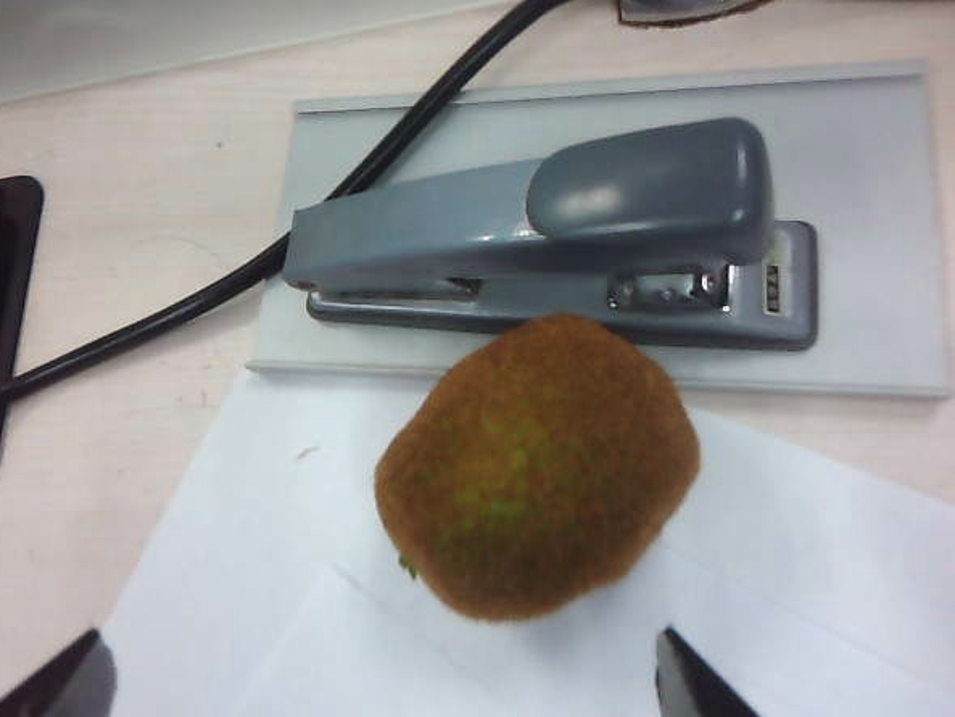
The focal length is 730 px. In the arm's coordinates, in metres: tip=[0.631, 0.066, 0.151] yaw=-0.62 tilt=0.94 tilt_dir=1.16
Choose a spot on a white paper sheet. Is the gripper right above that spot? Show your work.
White paper sheet: at (788, 534)
Where the gripper would land: (518, 637)
Error right in the image ≈ 0.064 m
Error up in the image ≈ 0.025 m
Image right, in the arm's axes = (cos(yaw), sin(yaw)) = (cos(-0.62), sin(-0.62)) = (0.814, -0.581)
Image up, in the arm's axes = (-sin(yaw), cos(yaw)) = (0.581, 0.814)
Move = error right · image right + error up · image up = 0.064 · (0.814, -0.581) + 0.025 · (0.581, 0.814) = (0.067, -0.017) m
New position = tip + move = (0.631, 0.066) + (0.067, -0.017) = (0.698, 0.049) m
Length of the move = √(0.067² + (-0.017)²) = 0.069 m
Lined up (within 0.02 m)? 0.069 ≥ 0.02, so no
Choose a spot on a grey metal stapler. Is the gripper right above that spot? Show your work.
Grey metal stapler: at (649, 234)
Where the gripper would land: (518, 637)
Error right in the image ≈ 0.038 m
Error up in the image ≈ 0.075 m
Image right, in the arm's axes = (cos(yaw), sin(yaw)) = (cos(-0.62), sin(-0.62)) = (0.814, -0.581)
Image up, in the arm's axes = (-sin(yaw), cos(yaw)) = (0.581, 0.814)
Move = error right · image right + error up · image up = 0.038 · (0.814, -0.581) + 0.075 · (0.581, 0.814) = (0.075, 0.039) m
New position = tip + move = (0.631, 0.066) + (0.075, 0.039) = (0.706, 0.105) m
Length of the move = √(0.075² + 0.039²) = 0.085 m
Lined up (within 0.02 m)? 0.085 ≥ 0.02, so no
